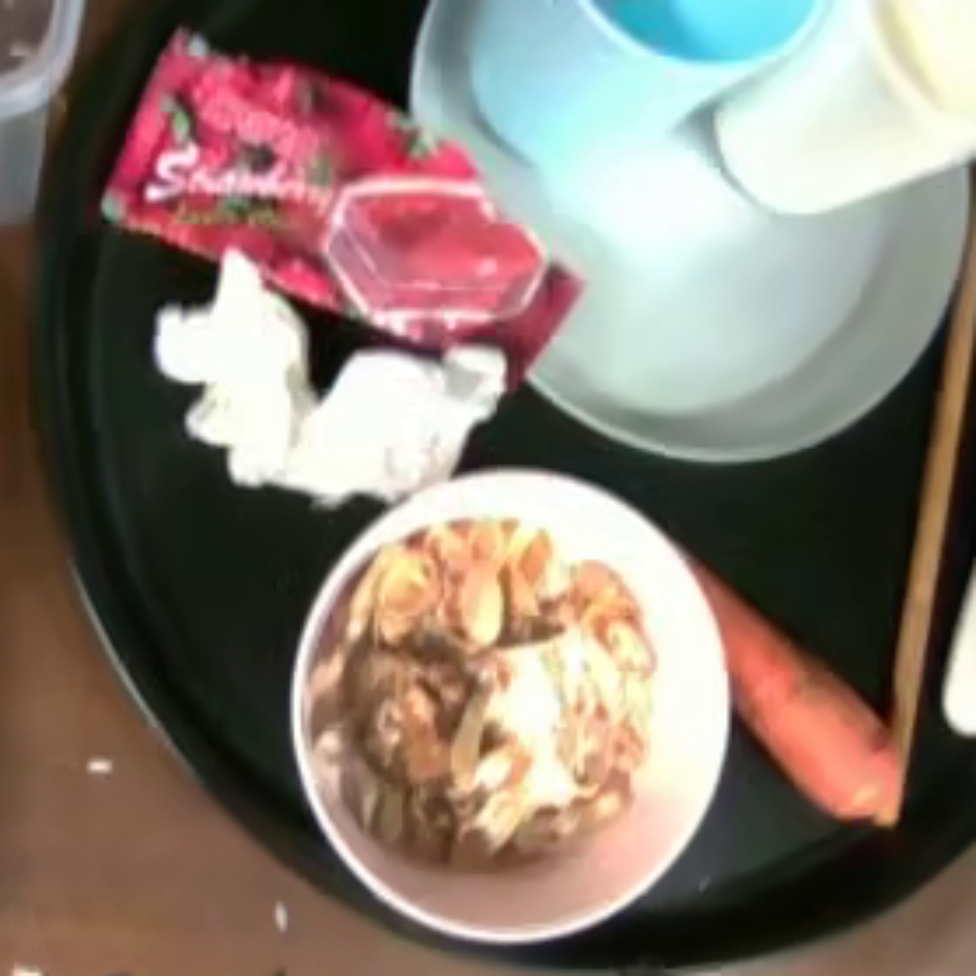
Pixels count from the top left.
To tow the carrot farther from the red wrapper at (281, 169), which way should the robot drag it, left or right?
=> right
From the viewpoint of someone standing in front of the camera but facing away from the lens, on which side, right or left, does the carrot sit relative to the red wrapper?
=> right
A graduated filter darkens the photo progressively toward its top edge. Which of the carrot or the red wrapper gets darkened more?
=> the red wrapper
